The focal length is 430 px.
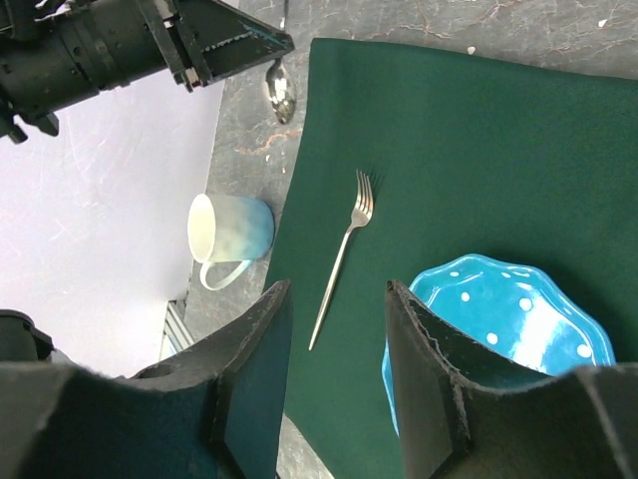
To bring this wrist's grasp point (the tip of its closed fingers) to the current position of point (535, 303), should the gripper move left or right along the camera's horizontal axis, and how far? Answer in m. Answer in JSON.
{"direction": "right", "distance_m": 0.142}

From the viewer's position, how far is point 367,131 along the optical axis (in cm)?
43.1

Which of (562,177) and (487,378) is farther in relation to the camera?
(562,177)

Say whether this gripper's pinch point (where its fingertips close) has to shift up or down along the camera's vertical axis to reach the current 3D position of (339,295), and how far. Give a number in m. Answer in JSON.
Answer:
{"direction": "down", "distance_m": 0.044}

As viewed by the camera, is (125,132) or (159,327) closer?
(125,132)

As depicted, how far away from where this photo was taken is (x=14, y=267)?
74.3 cm

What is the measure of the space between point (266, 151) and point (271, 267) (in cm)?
16.3

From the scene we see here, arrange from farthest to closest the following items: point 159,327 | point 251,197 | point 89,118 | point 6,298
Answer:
point 159,327
point 6,298
point 89,118
point 251,197

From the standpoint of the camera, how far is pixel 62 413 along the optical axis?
0.03 m

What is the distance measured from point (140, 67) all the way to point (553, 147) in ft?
0.98

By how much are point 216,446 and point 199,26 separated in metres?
0.33

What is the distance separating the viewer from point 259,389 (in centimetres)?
8.7

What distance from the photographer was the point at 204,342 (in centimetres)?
9.3

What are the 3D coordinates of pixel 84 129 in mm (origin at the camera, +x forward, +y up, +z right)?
(710, 177, -375)

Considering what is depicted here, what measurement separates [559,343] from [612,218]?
0.286 feet

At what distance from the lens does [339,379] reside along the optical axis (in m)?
0.47

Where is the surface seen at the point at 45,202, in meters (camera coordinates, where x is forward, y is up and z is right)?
(0.726, 0.061, -0.446)

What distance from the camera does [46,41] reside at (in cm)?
29.7

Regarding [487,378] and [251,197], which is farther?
[251,197]

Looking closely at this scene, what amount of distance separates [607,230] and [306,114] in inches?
13.49

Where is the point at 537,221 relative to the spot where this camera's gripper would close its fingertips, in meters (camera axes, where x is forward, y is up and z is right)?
(0.145, 0.030, 0.148)

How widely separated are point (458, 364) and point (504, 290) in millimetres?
256

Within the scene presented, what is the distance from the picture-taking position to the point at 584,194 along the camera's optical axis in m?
0.27

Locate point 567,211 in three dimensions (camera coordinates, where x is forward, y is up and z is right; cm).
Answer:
(27.7, 1.9, 16.6)

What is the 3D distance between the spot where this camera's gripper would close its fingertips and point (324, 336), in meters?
0.35

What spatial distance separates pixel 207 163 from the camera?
0.81 meters

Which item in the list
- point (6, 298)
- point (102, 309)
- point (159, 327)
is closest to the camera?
point (6, 298)
